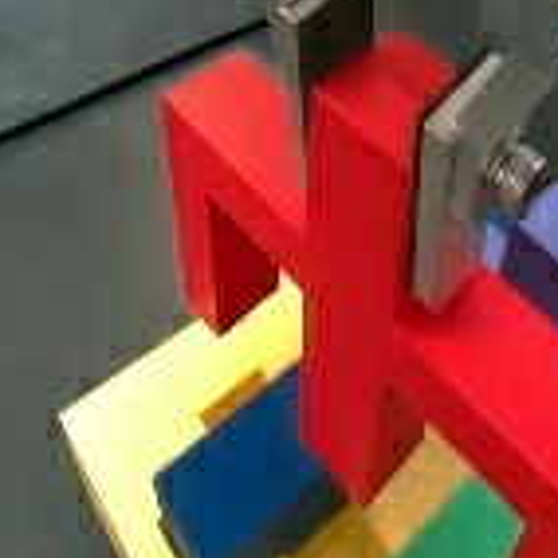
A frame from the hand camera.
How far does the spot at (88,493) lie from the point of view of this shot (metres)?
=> 0.302m.
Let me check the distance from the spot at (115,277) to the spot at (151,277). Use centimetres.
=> 2.1cm.
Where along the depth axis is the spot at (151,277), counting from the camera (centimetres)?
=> 39.2cm.
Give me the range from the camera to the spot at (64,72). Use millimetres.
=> 482mm.
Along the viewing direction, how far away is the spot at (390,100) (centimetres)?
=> 13.2cm.
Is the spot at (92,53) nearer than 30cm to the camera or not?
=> No.
